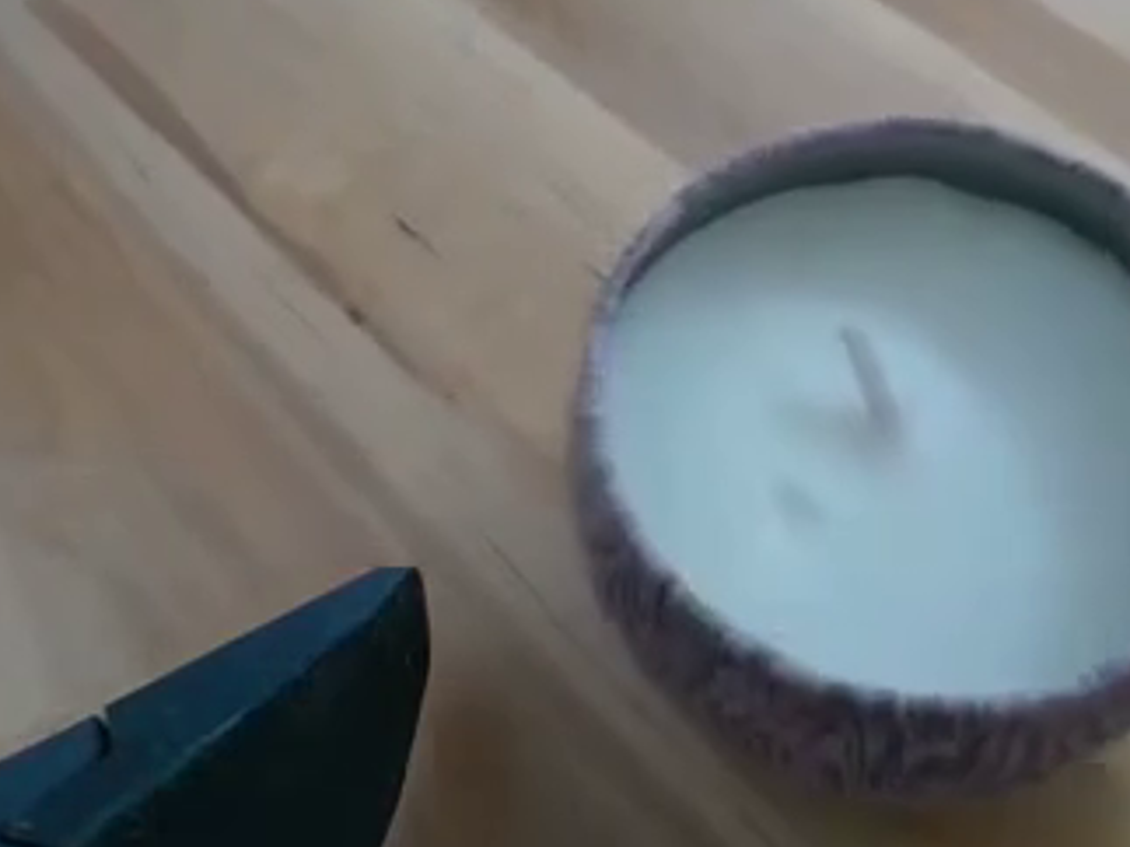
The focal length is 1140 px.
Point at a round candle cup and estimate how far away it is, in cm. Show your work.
Location: (918, 467)
Edges: (786, 772), (1036, 148)
Apparent size = sqrt((1036 - 786)^2 + (772 - 148)^2) = 672 px
Physical size: about 6.3 cm
Distance from the camera = focal length * physical size / apparent size = 1140 * 6.3 / 672 = 10.7 cm
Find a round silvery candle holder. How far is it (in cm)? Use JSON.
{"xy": [879, 743], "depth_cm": 9.0}
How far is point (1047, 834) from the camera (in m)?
0.114
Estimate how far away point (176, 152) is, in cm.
15.5
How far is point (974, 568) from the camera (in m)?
0.095
